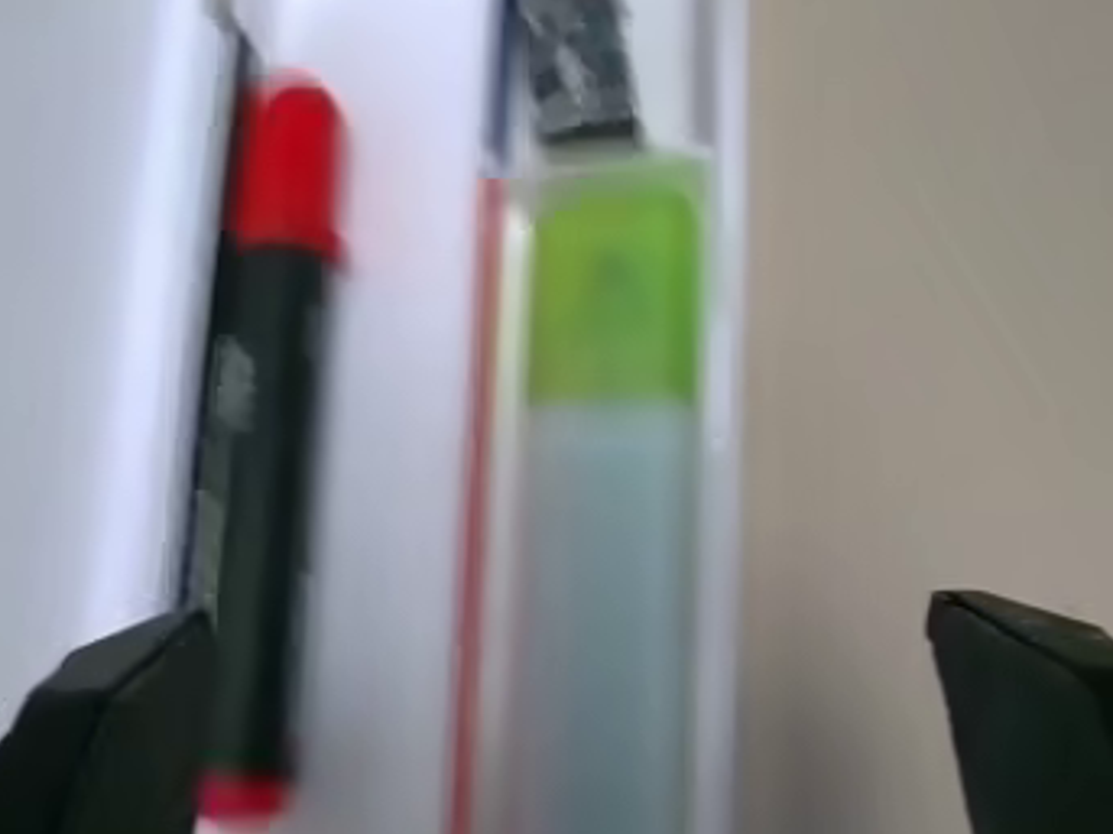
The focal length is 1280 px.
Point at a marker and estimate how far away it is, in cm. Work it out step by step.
Pixel: (257, 433)
Opposite edges: (200, 447), (310, 456)
Size in the image = √((310 - 200)² + (456 - 447)²) = 110 px
Actual size ≈ 1.7 cm
Depth = focal length × actual size / size in the image = 1280 × 1.7 / 110 = 19.8 cm
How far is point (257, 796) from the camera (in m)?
0.19
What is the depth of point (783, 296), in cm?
19.9
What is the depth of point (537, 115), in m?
0.21
